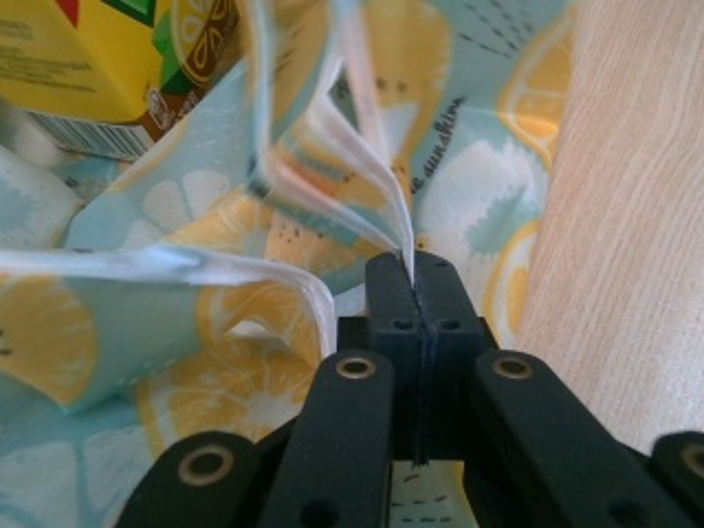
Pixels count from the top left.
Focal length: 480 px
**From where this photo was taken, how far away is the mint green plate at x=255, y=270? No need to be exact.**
not in this picture

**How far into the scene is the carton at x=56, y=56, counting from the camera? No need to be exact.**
10 centimetres

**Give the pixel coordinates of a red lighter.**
can't see any red lighter

